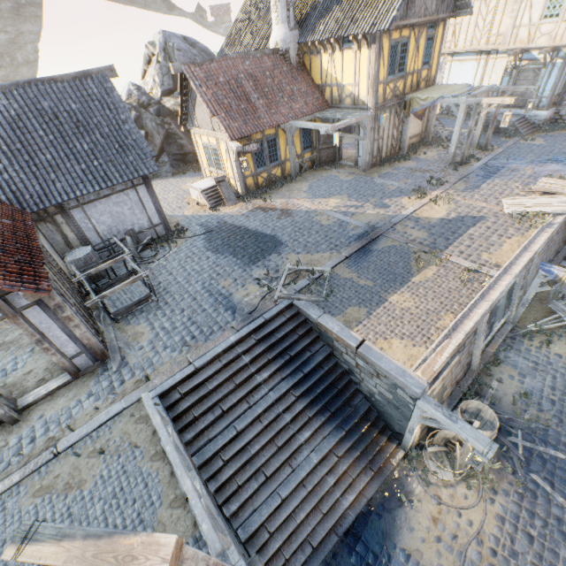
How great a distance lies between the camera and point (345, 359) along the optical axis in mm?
7996

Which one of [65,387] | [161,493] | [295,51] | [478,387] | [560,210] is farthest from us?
[295,51]

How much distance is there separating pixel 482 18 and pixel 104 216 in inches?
986

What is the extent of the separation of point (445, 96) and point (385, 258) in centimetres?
990

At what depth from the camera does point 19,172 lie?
886 centimetres

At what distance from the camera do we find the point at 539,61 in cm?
1600

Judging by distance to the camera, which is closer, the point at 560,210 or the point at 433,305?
the point at 433,305

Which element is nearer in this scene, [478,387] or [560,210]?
[478,387]

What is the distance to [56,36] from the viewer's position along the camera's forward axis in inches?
2213

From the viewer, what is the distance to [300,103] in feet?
48.3

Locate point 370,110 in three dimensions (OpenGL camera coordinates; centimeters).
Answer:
(423, 836, -1376)

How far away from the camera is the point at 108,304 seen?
9.34 metres

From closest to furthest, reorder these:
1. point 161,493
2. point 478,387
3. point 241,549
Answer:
point 161,493 < point 241,549 < point 478,387

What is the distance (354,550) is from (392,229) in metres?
9.75

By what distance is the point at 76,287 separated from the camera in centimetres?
943

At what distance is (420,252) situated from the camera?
960 cm

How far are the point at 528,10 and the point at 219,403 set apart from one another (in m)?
24.8

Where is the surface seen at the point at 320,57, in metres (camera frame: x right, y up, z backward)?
(1.93, 11.53, -14.50)

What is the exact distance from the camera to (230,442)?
6949 millimetres

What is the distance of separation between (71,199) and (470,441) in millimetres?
12758

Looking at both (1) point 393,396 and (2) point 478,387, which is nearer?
(1) point 393,396

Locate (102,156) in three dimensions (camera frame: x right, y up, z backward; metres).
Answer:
(-6.31, 4.43, -9.88)

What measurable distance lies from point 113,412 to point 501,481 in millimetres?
9834
